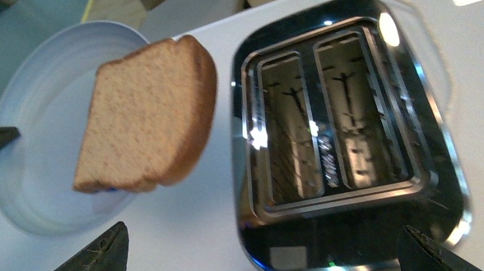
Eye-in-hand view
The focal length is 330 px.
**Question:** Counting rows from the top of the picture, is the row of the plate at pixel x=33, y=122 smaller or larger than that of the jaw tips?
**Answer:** The row number is smaller for the plate at pixel x=33, y=122.

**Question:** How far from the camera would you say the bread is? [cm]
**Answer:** The camera is 23.5cm from the bread.

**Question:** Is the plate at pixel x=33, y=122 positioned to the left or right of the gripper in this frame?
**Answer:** Left!

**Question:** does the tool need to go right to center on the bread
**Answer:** No

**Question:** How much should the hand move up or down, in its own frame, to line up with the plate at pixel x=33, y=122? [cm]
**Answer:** Go 6.4cm down.

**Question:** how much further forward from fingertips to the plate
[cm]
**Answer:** Looks like 24.0cm.

